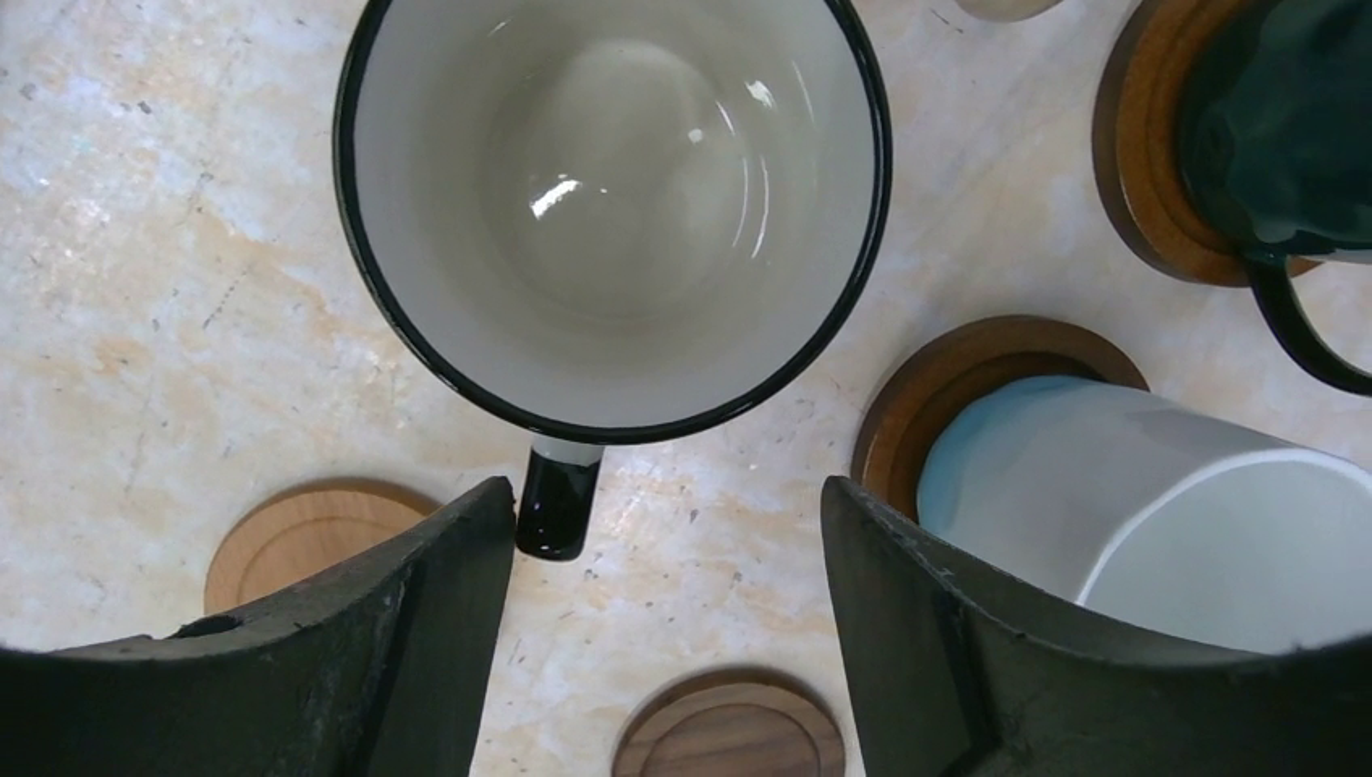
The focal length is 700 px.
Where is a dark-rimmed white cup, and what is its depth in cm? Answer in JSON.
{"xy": [615, 211], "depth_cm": 20.4}
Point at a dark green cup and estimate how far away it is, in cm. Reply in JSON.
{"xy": [1278, 130], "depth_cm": 18.4}
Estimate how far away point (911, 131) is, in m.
0.217
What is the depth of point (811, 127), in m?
0.127
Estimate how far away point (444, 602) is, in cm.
10.1
